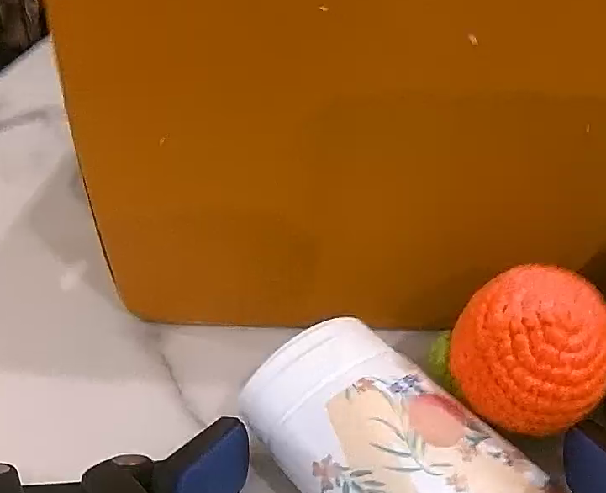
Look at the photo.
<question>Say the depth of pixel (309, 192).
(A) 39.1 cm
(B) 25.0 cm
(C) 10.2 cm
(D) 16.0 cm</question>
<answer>D</answer>
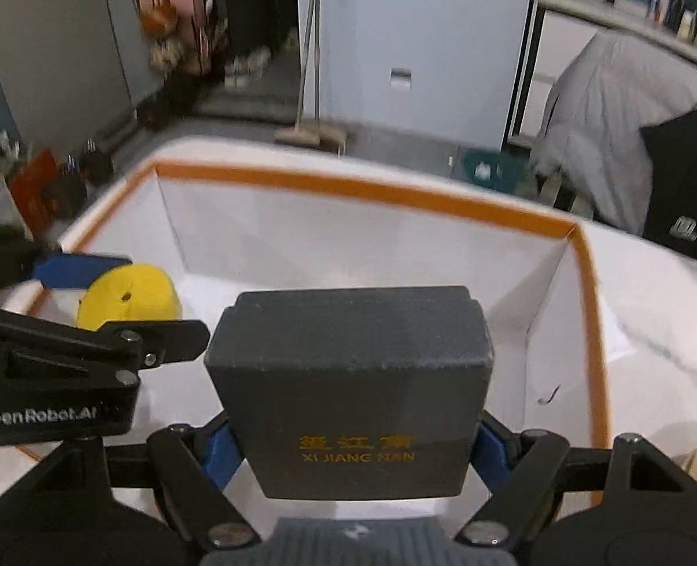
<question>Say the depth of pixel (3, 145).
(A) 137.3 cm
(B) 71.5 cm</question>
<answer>A</answer>
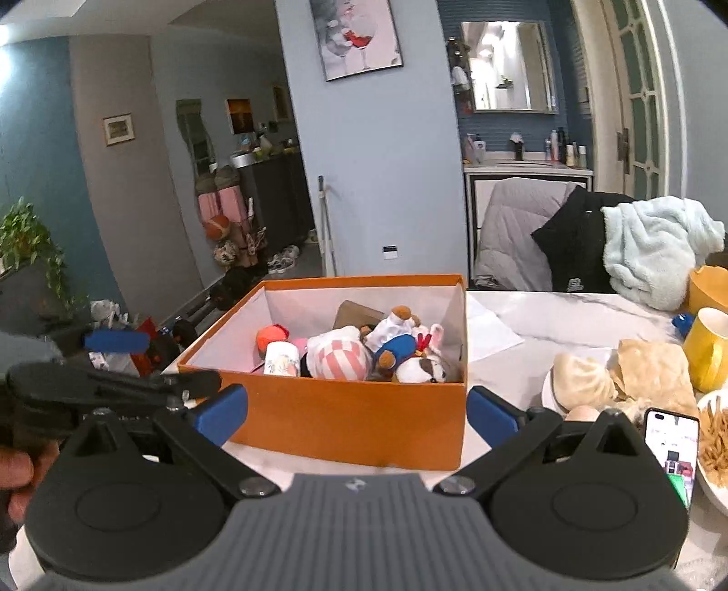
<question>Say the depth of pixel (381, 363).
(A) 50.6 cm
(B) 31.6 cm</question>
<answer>B</answer>
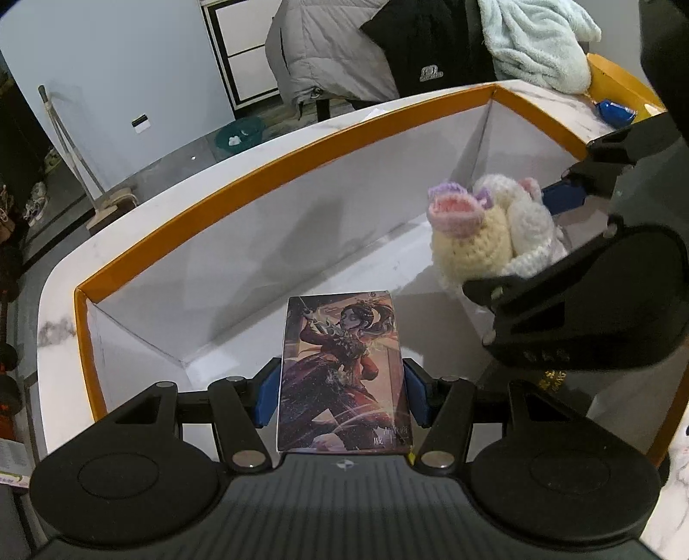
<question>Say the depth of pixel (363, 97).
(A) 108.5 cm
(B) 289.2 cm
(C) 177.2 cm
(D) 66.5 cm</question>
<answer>D</answer>
